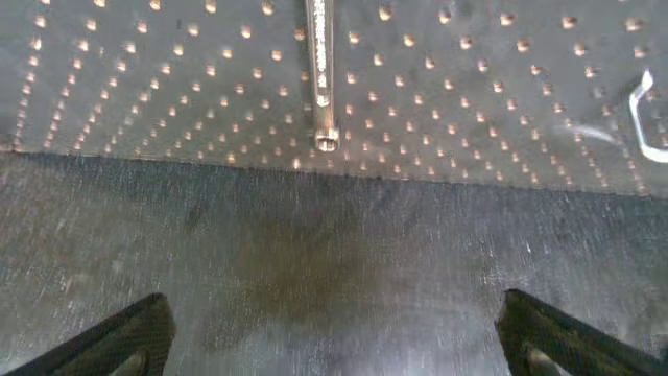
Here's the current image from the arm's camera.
Prompt: Would moving the gripper 20 cm in its pointing direction leave it still before the wrench at (320, 72)?
Response: No

Prompt: Before grasping the wrench at (320, 72), does the gripper need to go left?
Response: Yes

Prompt: Give the up/down error between the gripper's forward axis and the wrench at (320, 72), measured in the wrist camera view. I need it in centimeters.
Response: Up by 4.9 cm

